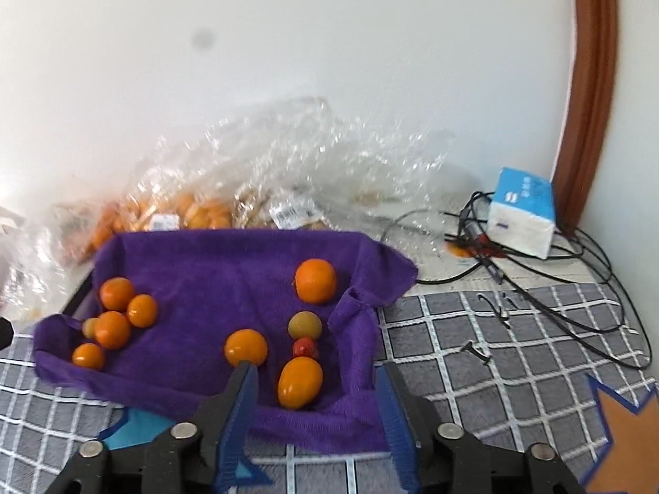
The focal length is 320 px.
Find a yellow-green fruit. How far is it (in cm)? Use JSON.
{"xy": [305, 325], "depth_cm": 26.5}
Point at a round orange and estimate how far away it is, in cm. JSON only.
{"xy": [314, 280], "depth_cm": 28.5}
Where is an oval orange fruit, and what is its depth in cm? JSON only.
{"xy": [299, 381], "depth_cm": 22.2}
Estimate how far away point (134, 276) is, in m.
0.356
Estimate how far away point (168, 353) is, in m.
0.273
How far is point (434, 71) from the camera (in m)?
0.347
